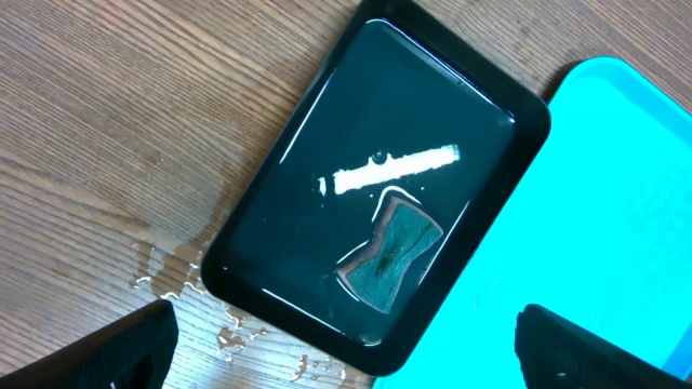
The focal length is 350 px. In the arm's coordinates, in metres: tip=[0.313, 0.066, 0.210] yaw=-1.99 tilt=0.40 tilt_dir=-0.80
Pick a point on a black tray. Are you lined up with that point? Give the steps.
Black tray: at (409, 142)
Where the gripper would land: (308, 212)
Gap right in the picture: about 0.089 m
Gap up in the picture: about 0.061 m
Picture right, in the arm's axes = (cos(yaw), sin(yaw)) = (cos(-1.99), sin(-1.99)) = (-0.407, -0.913)
Picture up, in the arm's axes = (-sin(yaw), cos(yaw)) = (0.913, -0.407)
Move = gap right * picture right + gap up * picture up = 0.089 * (-0.407, -0.913) + 0.061 * (0.913, -0.407) = (0.019, -0.106) m
Goal = tip + move = (0.313, 0.066) + (0.019, -0.106) = (0.332, -0.040) m
Distance to move = sqrt(0.019^2 + (-0.106)^2) = 0.108 m
Lined up (within 0.02 m)? 0.108 >= 0.02, so no
